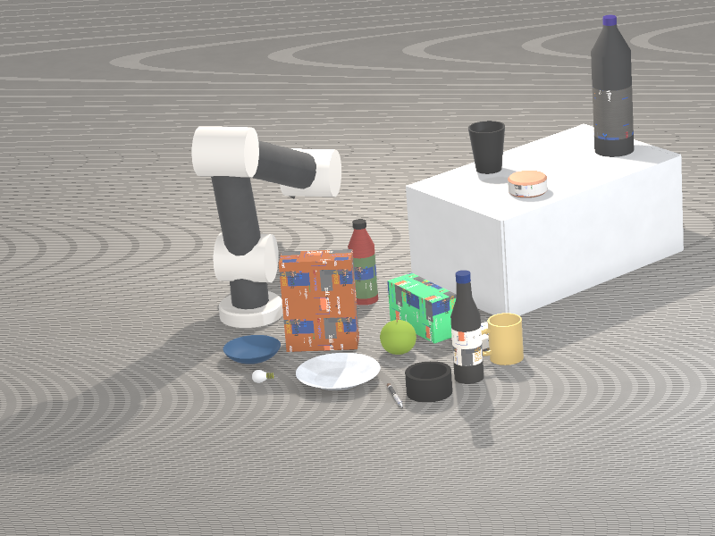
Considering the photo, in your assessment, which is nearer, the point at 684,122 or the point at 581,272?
the point at 581,272

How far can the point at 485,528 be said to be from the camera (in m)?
4.555

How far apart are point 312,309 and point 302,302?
0.085ft

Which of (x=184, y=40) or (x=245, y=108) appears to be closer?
(x=245, y=108)

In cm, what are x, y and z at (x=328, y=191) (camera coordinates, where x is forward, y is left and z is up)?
(557.4, 6.4, 16.8)

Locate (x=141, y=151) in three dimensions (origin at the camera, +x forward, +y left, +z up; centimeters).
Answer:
(658.2, 56.1, 30.3)

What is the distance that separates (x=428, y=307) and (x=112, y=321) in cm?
73.4

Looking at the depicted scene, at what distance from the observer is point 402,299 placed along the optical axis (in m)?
5.380

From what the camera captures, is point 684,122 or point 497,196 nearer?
point 497,196

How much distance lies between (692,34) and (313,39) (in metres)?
1.097

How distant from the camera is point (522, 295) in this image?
17.760ft

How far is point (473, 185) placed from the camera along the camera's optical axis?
5.529 meters

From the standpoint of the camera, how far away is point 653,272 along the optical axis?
5.589 m

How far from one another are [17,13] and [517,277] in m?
2.947

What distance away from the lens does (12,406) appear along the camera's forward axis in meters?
5.181

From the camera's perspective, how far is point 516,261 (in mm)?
5375

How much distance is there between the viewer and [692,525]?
4509 mm
